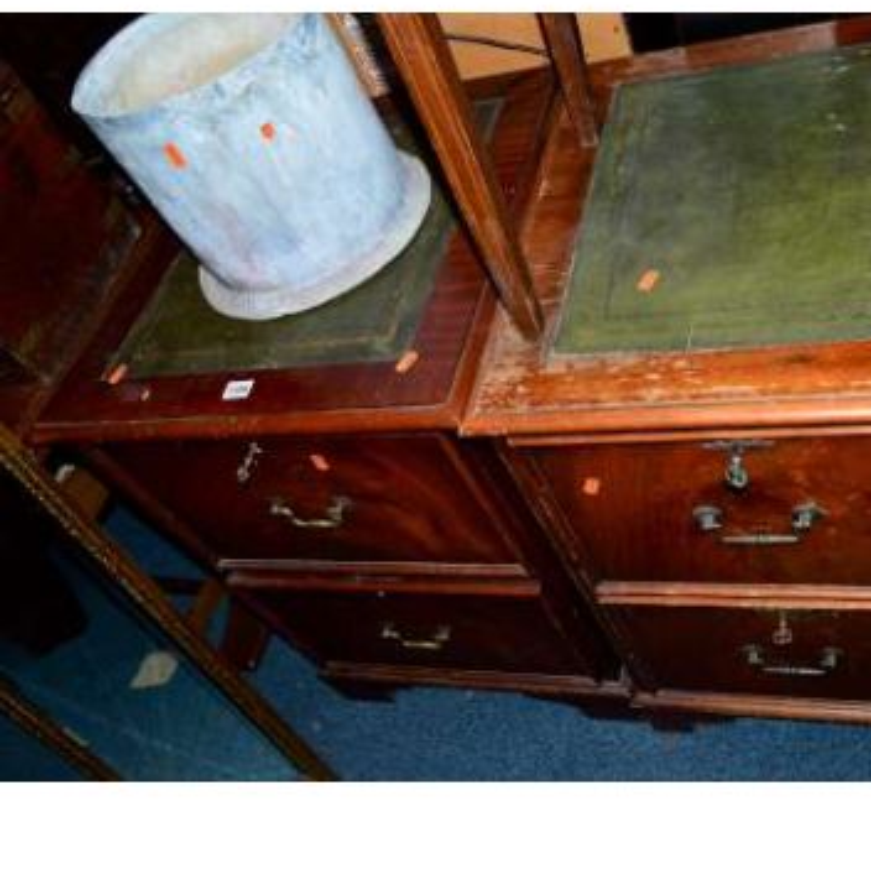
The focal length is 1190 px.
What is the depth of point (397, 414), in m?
1.069
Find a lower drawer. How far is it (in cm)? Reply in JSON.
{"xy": [810, 652], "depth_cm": 130.9}
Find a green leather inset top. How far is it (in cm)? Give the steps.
Pixel: (303, 332)
Edges: (110, 367), (441, 258)
Apparent span = √((441 − 110)² + (367 − 258)²) = 348 px
True span ≈ 34.6 cm
Depth = focal length × true span / apparent span = 1190 × 34.6 / 348 = 118.3 cm
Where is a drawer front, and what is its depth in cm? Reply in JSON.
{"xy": [773, 510], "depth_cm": 110.5}
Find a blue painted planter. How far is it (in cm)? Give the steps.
Pixel: (256, 154)
Edges: (120, 33), (382, 266)
Apparent span = √((382 − 120)² + (266 − 33)²) = 351 px
True span ≈ 32.8 cm
Depth = focal length × true span / apparent span = 1190 × 32.8 / 351 = 111.2 cm
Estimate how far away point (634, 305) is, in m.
1.084
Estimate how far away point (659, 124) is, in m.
1.255
